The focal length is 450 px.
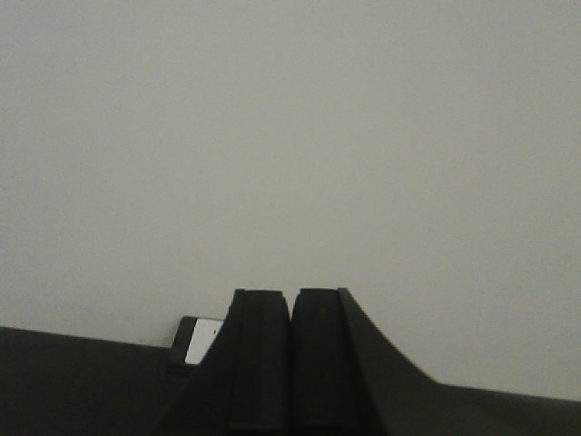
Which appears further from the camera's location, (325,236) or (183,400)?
(325,236)

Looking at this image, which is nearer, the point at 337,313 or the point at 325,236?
the point at 337,313

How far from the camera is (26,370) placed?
28.21 inches

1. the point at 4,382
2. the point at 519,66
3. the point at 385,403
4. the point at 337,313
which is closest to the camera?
the point at 385,403

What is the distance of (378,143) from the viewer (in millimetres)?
776

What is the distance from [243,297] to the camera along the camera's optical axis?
0.113 metres

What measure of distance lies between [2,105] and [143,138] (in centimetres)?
25.6

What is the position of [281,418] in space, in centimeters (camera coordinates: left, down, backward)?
(0.1, 3.5, -7.4)

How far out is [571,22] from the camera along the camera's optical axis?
0.705 meters

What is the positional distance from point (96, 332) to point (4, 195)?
0.299m

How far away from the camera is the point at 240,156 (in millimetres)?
788

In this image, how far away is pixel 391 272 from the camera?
0.800 metres

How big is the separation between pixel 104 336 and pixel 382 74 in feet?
2.270

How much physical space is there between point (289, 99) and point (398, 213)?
276mm

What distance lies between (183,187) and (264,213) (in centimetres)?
15.1

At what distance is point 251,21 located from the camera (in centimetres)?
71.6

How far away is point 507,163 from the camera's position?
0.771 meters

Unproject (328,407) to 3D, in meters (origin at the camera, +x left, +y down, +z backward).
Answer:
(-0.006, 0.035, -0.078)

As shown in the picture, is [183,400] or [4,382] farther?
[4,382]

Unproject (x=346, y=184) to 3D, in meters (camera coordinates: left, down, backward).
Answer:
(-0.097, -0.033, -0.785)

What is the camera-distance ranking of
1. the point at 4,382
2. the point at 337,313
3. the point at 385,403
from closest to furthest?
1. the point at 385,403
2. the point at 337,313
3. the point at 4,382

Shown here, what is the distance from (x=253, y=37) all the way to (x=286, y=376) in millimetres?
731

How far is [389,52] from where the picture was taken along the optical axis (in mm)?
753
